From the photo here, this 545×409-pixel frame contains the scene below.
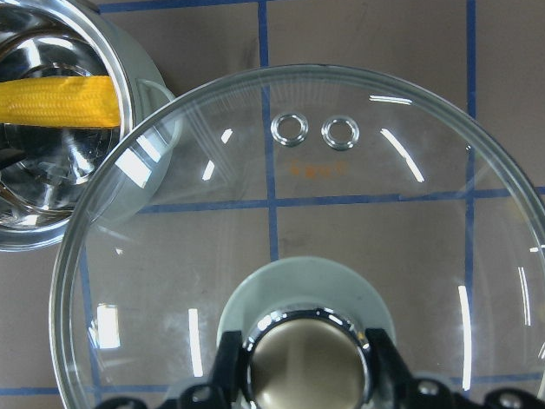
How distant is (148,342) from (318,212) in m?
0.281

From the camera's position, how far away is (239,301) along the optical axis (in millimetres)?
164

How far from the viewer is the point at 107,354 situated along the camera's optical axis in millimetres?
216

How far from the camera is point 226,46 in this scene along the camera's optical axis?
1.523ft

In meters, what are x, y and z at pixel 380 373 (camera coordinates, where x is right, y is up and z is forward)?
(0.036, -0.056, 0.132)

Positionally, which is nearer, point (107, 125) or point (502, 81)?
point (107, 125)

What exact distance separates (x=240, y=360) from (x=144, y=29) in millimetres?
439

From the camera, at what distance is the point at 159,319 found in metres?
0.245

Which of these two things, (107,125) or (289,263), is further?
(107,125)

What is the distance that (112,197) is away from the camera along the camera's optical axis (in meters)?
0.209

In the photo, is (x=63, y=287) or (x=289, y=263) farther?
(x=63, y=287)

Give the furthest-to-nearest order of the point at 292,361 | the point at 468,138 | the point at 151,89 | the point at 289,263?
1. the point at 151,89
2. the point at 468,138
3. the point at 289,263
4. the point at 292,361

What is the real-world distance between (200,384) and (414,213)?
403mm

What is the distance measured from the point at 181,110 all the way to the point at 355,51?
0.319 meters

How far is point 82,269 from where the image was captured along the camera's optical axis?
21.3 cm

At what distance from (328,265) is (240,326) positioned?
44 millimetres

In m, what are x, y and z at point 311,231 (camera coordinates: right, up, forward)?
(0.046, -0.032, 0.479)

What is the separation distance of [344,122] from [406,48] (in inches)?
11.44

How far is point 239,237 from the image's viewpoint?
1.562 ft

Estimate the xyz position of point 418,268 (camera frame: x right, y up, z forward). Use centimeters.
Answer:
(17.5, -7.7, 47.9)

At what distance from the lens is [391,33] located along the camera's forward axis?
1.485ft

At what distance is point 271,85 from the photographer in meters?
0.201

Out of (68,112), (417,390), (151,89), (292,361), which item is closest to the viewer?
(417,390)
